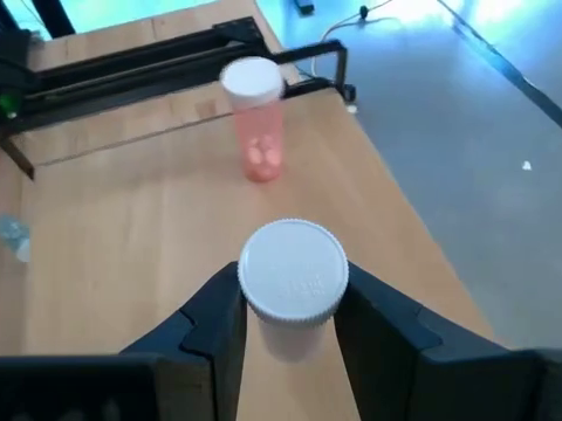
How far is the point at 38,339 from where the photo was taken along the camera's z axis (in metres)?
0.16

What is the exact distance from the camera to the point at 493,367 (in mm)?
45

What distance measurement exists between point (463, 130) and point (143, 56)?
1.41 metres

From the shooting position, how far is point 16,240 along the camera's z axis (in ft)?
1.15

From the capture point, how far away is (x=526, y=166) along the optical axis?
145.4 cm

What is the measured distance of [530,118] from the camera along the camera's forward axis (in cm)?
158.7

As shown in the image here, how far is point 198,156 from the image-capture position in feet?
0.72

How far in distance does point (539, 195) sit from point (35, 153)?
1527mm

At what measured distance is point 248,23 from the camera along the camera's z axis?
52.3 cm

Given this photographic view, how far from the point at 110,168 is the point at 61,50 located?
1.470ft

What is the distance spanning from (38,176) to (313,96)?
176 millimetres

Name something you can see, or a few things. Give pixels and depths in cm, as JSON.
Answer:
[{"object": "white-capped bottle", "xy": [293, 278], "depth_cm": 8.7}]

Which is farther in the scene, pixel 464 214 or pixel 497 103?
pixel 497 103

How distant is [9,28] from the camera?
1.784 ft

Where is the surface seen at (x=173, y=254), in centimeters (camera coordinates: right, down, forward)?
(-5.3, 2.2, 18.4)

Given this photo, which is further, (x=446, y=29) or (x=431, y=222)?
(x=446, y=29)

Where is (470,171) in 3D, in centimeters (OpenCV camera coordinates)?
(70.2, -14.7, 145.5)

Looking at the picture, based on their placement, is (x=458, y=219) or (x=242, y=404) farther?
(x=458, y=219)
